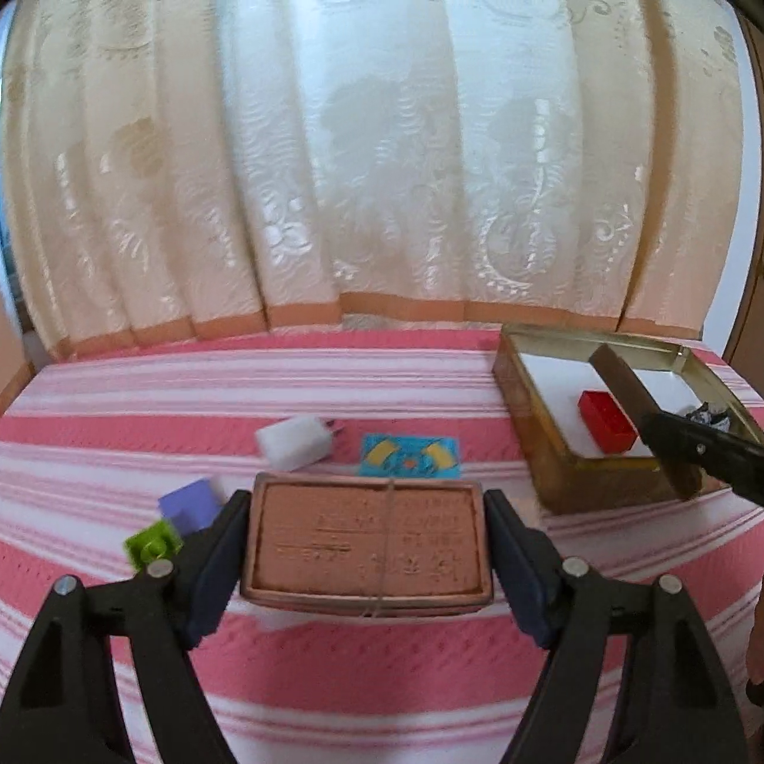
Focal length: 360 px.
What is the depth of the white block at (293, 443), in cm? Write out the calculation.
Actual size ≈ 5.1 cm
Edge pixels: (263, 454), (330, 430)
Size in pixels = √((330 − 263)² + (454 − 430)²) = 71 px
Distance from the camera = focal length × actual size ÷ size in pixels = 360 × 5.1 ÷ 71 = 25.9 cm
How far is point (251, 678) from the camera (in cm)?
13.7
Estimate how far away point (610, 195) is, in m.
0.326
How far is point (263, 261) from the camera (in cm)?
36.0
